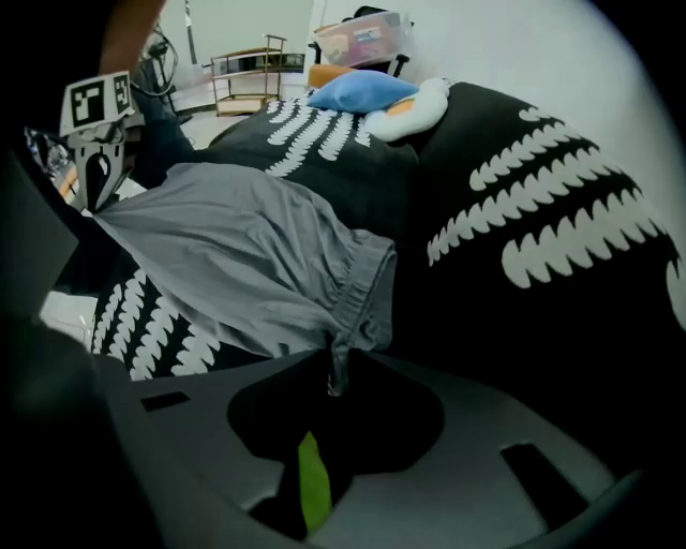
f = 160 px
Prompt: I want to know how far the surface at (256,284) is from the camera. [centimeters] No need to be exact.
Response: 15 centimeters

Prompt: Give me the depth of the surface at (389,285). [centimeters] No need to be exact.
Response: 19 centimeters

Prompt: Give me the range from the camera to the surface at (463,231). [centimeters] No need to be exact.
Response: 17 centimeters

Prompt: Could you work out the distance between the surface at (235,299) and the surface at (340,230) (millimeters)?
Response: 142 millimeters

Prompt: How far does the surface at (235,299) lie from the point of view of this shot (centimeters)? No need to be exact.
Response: 14 centimeters

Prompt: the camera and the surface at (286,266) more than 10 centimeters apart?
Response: yes

